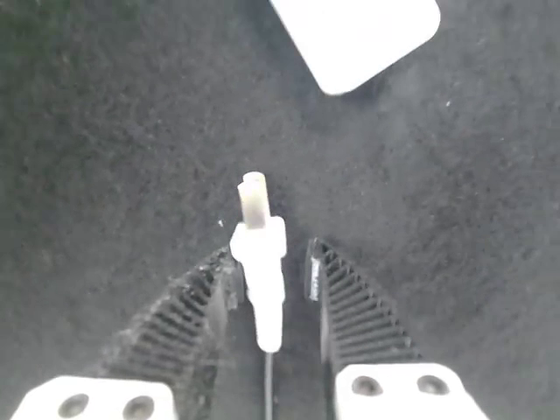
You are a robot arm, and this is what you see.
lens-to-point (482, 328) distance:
145 mm
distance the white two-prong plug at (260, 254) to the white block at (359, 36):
61 mm
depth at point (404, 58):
118 mm
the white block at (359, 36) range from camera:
94 mm
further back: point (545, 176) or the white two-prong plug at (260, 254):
point (545, 176)
